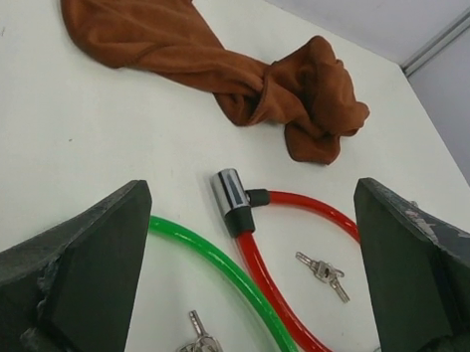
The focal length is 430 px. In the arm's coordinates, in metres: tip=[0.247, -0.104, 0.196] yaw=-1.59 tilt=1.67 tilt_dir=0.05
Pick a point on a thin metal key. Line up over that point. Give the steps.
Thin metal key: at (327, 272)
Going straight down, the gripper lands at: (72, 351)
Offset right in the picture: about 0.216 m
Offset up in the picture: about 0.116 m
Picture right, in the arm's axes = (cos(yaw), sin(yaw)) = (cos(-1.59), sin(-1.59)) = (-0.019, -1.000)
Picture up, in the arm's axes = (-sin(yaw), cos(yaw)) = (1.000, -0.019)
Move = offset right * picture right + offset up * picture up = 0.216 * (-0.019, -1.000) + 0.116 * (1.000, -0.019) = (0.112, -0.218) m
Target = tip + move = (0.247, -0.104) + (0.112, -0.218) = (0.359, -0.322) m
Distance to move = sqrt(0.112^2 + (-0.218)^2) = 0.245 m
Already lined up (within 0.02 m)? 0.245 >= 0.02, so no
